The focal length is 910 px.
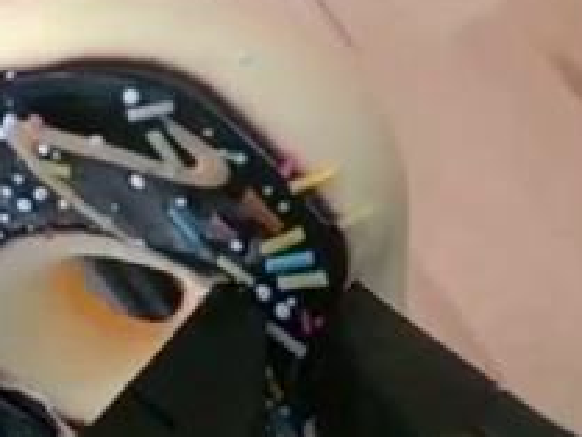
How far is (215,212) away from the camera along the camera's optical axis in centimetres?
9.4

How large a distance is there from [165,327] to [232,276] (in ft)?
0.070

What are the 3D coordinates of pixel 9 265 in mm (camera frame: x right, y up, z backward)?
(-33, -5, -103)

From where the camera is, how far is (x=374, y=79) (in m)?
0.294

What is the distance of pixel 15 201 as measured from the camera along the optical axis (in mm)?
97

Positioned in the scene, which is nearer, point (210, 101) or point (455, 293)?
point (210, 101)

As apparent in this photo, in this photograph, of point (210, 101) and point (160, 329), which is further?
point (160, 329)

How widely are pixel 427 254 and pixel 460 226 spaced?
16mm

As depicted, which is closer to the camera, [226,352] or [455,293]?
[226,352]

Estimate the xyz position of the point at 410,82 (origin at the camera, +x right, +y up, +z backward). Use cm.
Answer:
(3.7, 4.4, -29.0)

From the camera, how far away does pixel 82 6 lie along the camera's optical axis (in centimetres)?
9.7

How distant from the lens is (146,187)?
94 mm

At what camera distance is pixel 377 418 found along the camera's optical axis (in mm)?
80

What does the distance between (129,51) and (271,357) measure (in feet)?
0.121

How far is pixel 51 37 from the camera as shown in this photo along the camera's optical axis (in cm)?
9.4

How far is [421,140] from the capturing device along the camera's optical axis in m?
0.297
